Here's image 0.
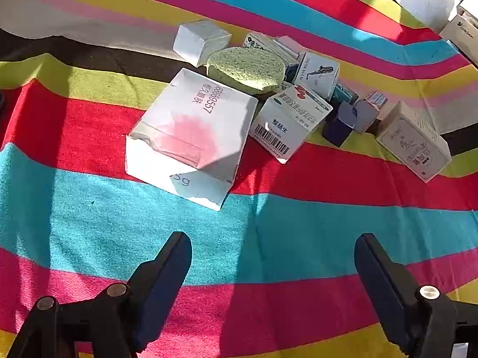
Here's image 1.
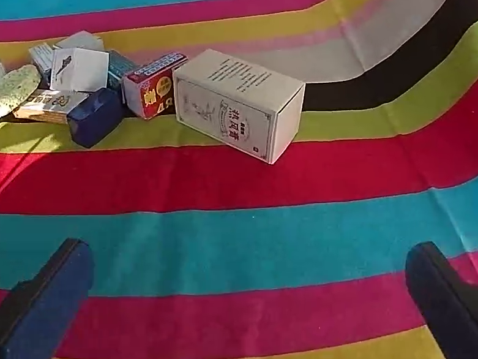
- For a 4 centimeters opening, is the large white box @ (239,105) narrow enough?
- No.
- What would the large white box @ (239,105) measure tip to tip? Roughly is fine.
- Approximately 11 centimeters.
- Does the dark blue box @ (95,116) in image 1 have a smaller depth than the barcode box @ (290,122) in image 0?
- No.
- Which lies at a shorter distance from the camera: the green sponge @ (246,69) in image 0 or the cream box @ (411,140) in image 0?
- The green sponge.
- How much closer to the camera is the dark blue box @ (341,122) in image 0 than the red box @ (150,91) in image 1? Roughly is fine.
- 5 centimeters.
